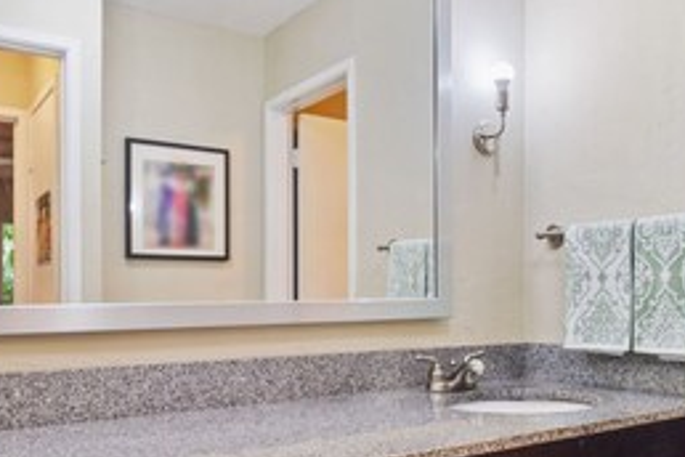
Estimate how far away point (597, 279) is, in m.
1.80
